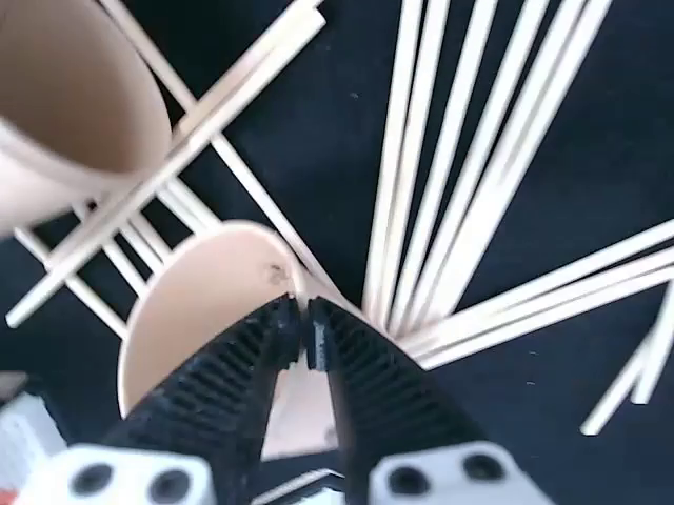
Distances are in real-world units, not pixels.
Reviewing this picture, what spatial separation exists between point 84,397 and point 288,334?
0.193 metres

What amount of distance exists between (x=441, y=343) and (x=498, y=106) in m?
0.109

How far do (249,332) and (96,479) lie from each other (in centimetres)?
4.9

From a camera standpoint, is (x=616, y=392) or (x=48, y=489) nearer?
(x=48, y=489)

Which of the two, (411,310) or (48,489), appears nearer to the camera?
(48,489)

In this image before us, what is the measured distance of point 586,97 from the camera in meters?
0.172

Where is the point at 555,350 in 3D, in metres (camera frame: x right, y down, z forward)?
(0.106, 0.049, 0.227)

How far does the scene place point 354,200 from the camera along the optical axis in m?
0.197

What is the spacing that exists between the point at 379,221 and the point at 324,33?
0.244 ft

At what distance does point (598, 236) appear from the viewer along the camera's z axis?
19.7 cm

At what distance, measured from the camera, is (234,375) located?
104 mm

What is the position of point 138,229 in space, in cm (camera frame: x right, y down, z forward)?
(-8.4, -0.7, 21.0)

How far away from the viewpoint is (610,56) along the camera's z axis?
16.5 centimetres

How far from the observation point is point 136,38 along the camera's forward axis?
6.70 inches

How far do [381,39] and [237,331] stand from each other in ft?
0.373

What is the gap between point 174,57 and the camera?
0.579 feet

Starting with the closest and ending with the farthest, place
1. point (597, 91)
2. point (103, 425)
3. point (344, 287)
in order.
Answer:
point (597, 91), point (344, 287), point (103, 425)

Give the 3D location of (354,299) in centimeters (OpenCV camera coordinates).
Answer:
(1.1, 2.4, 22.0)

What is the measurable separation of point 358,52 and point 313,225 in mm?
71

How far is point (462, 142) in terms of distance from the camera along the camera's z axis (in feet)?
0.601

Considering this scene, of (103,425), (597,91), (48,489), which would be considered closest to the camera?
(48,489)

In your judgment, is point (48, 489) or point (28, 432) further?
point (28, 432)

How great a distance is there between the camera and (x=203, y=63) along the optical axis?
176 millimetres
